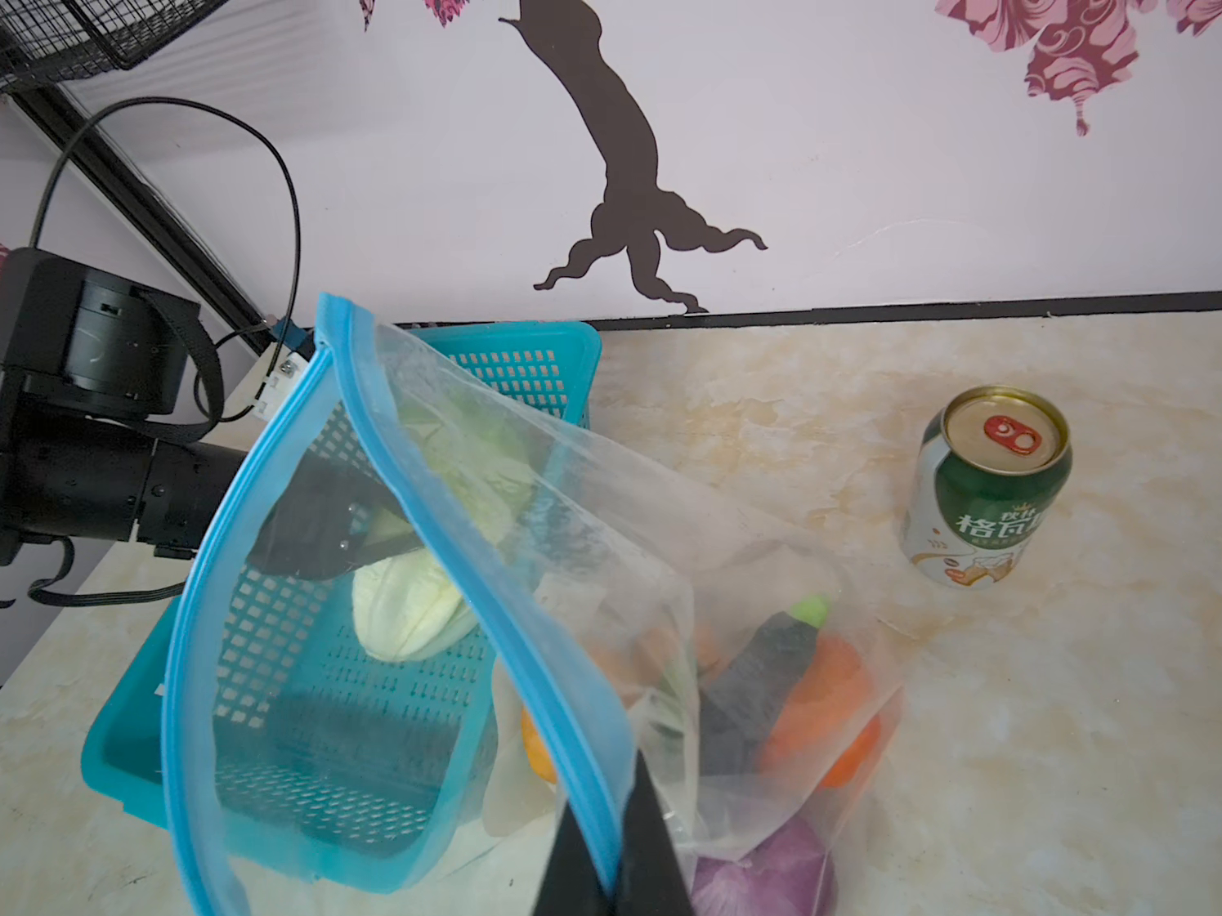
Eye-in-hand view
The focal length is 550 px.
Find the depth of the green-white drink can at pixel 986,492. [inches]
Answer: 11 in.
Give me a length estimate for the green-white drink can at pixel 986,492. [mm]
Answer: 115 mm.
